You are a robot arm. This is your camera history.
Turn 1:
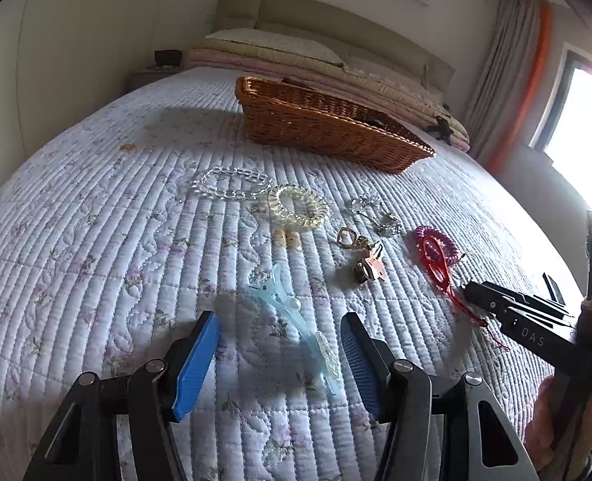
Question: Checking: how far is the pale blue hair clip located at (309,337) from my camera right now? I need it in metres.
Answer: 0.127 metres

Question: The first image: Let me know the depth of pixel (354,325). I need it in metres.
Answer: 0.104 metres

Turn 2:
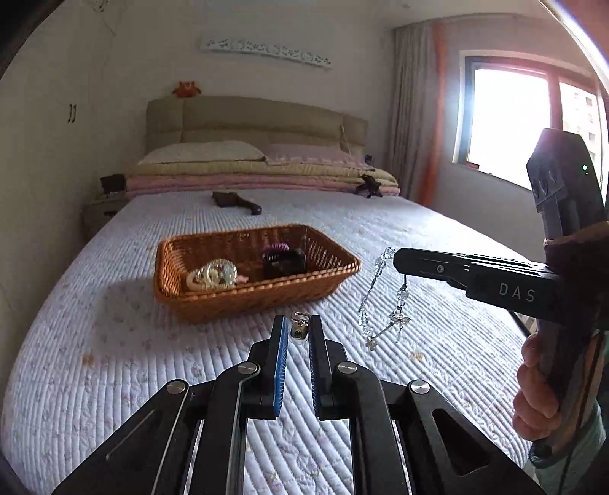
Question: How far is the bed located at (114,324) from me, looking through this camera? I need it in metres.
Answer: 0.241 metres

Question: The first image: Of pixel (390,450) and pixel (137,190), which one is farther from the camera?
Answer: Pixel (137,190)

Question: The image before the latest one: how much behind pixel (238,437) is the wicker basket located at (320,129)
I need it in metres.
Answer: 0.193 metres

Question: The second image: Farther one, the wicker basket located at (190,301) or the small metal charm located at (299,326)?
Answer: The wicker basket

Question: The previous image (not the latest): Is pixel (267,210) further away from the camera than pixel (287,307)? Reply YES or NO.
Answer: YES

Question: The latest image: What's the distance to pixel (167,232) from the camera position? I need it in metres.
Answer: 0.535 metres

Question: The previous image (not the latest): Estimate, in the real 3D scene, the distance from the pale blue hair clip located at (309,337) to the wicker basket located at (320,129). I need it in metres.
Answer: 0.234 metres

